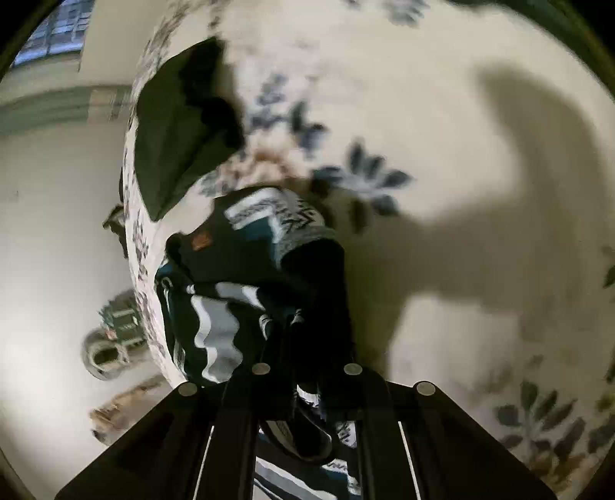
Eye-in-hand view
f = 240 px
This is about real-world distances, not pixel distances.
measured distance pixel (247, 387) to pixel (356, 262): 11.3 centimetres.
pixel (259, 193) observed depth: 16.3 centimetres.
depth order pixel (356, 262) vs pixel (243, 140) - farther: Pixel (243, 140).
point-to-point distance pixel (259, 193)–pixel (243, 140): 8.8 centimetres.
pixel (247, 387) camera depth: 6.9 centimetres.
lens-to-pixel (225, 71) distance: 20.9 centimetres.
pixel (427, 398)–pixel (393, 391) distance: 1.4 centimetres.
